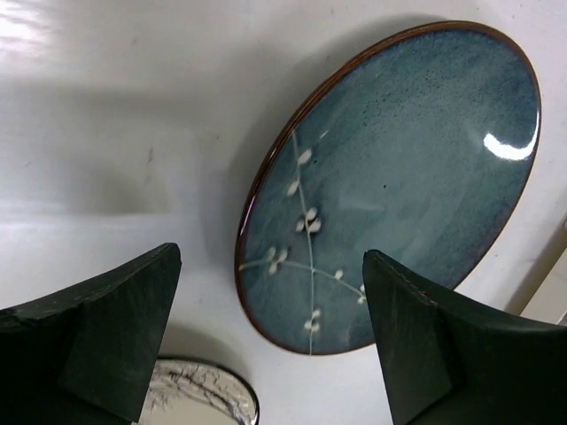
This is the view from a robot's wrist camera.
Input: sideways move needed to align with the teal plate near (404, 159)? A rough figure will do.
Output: For the fingers to line up with the teal plate near (404, 159), the hand should shift 0.08 m to the right.
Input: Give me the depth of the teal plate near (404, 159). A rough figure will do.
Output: The teal plate near (404, 159) sits 0.21 m from the camera.
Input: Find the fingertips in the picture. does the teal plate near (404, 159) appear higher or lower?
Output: The teal plate near (404, 159) is higher in the picture.
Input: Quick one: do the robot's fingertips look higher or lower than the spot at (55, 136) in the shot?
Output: The robot's fingertips are lower in the shot.
